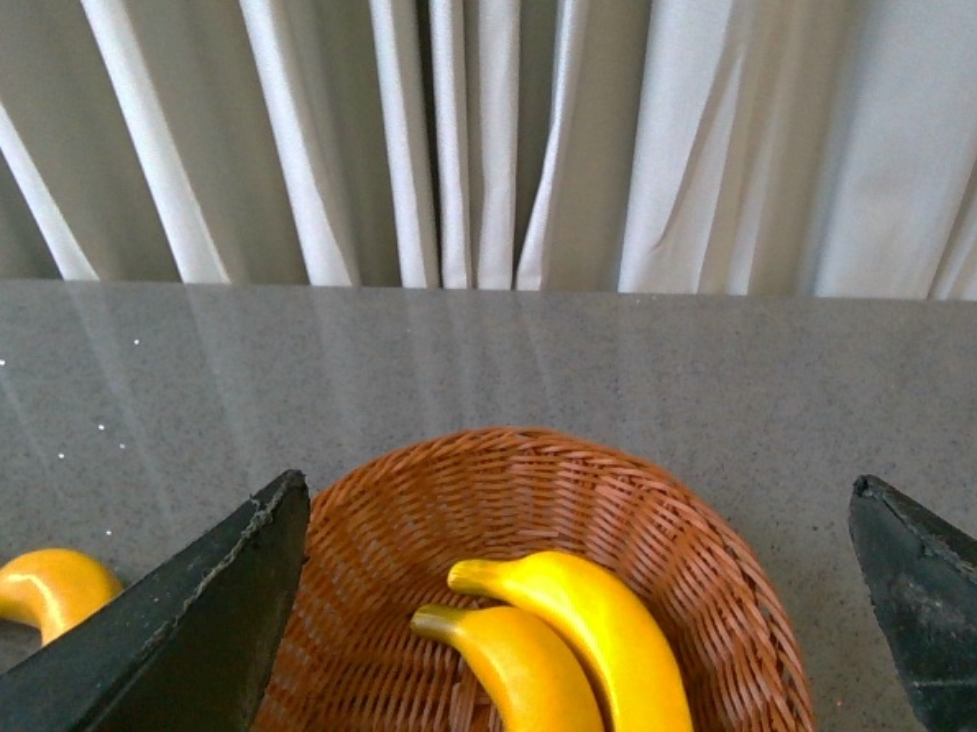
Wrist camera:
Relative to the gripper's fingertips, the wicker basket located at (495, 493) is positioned 2.6 cm to the left, 18.3 cm down and 19.8 cm forward.
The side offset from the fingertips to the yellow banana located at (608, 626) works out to 2.7 cm to the right.
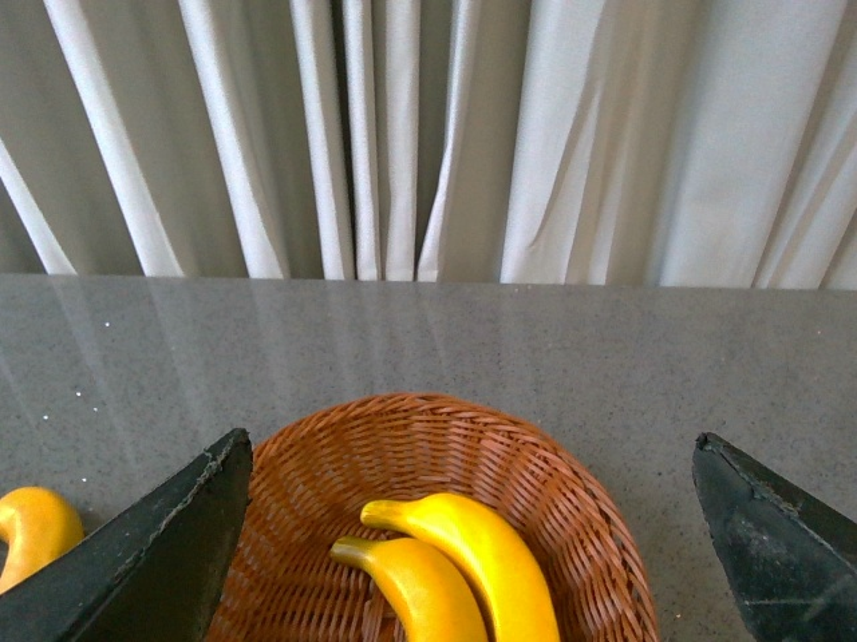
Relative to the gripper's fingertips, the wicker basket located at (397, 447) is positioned 3.0 cm to the left, 18.4 cm down and 19.8 cm forward.
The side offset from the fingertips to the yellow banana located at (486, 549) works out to 2.2 cm to the right.
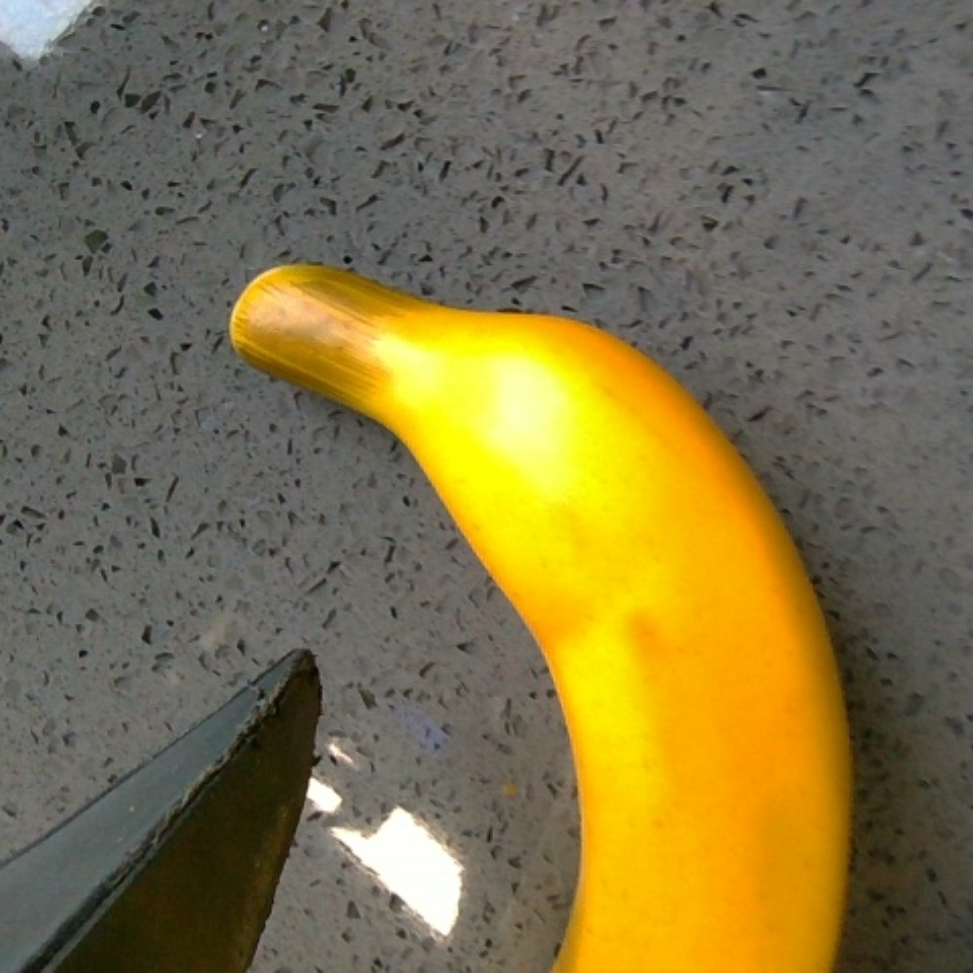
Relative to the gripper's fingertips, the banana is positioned 0.4 cm to the left, 2.1 cm up and 0.1 cm forward.
